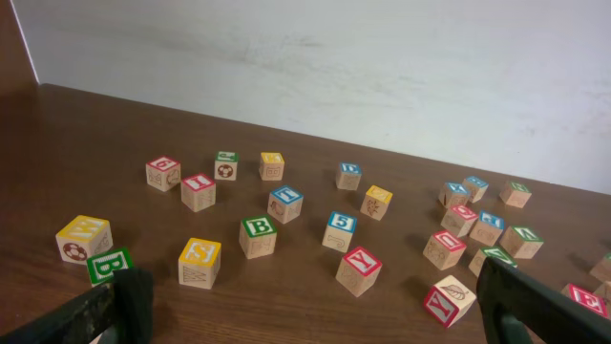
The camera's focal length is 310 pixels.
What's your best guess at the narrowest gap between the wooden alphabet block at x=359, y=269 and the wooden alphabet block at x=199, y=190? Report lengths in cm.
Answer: 17.1
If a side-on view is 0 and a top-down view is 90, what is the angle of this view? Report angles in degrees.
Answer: 30
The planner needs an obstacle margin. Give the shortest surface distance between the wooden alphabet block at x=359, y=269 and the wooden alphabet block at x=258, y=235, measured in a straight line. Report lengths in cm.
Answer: 6.9
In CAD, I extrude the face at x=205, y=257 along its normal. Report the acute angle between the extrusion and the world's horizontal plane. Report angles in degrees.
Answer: 89
